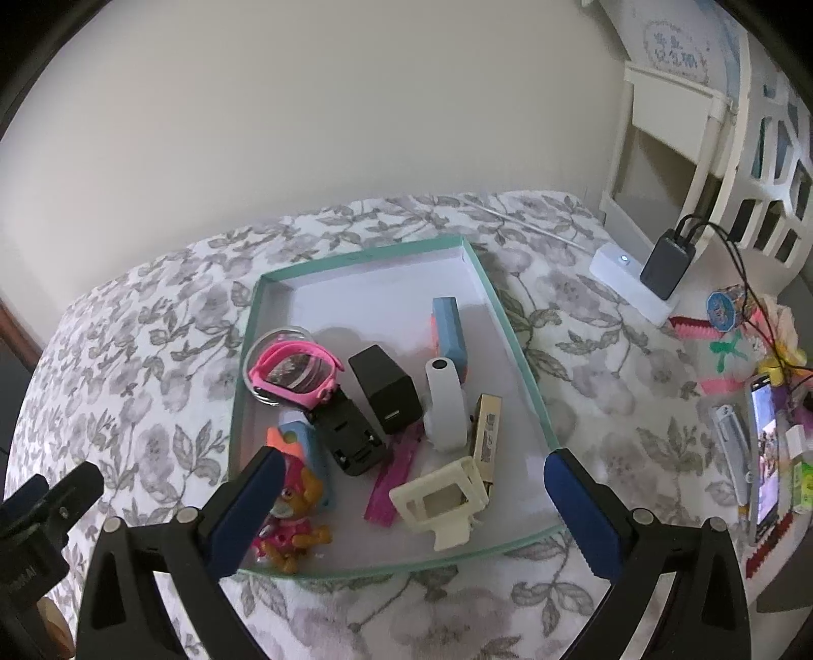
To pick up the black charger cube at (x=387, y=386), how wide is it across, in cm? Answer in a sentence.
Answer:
In reality, the black charger cube at (x=387, y=386) is 3.0 centimeters wide.
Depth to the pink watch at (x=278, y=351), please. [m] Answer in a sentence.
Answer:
The camera is separated from the pink watch at (x=278, y=351) by 0.216 meters.
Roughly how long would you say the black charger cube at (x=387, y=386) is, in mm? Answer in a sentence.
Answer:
The longest measurement of the black charger cube at (x=387, y=386) is around 63 millimeters.
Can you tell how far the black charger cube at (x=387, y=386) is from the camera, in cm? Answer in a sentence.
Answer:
The camera is separated from the black charger cube at (x=387, y=386) by 19.2 centimeters.
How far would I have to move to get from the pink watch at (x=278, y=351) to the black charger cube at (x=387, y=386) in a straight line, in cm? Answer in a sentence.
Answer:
Taking depth into account, the pink watch at (x=278, y=351) and the black charger cube at (x=387, y=386) are 9.0 centimeters apart.
